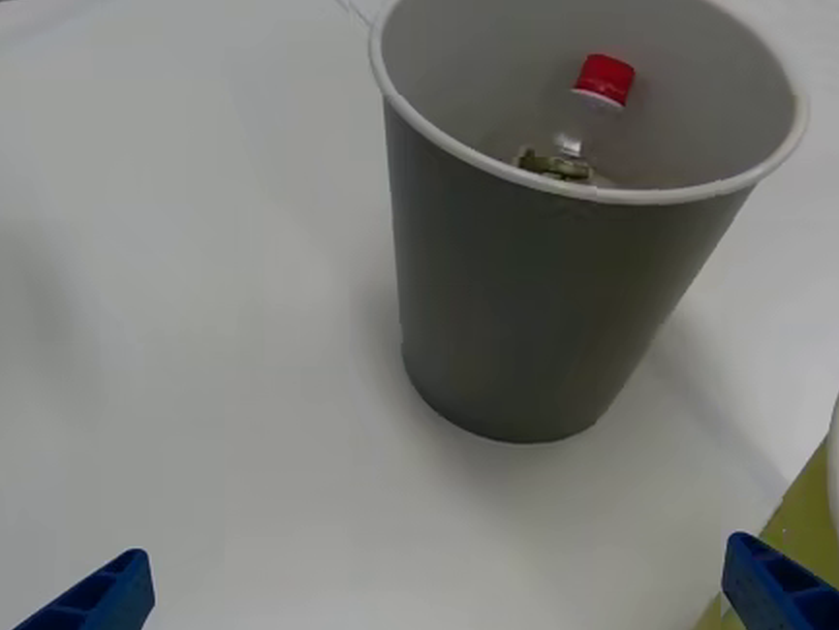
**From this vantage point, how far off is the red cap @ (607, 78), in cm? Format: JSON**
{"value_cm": 43.6}

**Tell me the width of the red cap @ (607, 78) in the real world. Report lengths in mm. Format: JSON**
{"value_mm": 29}

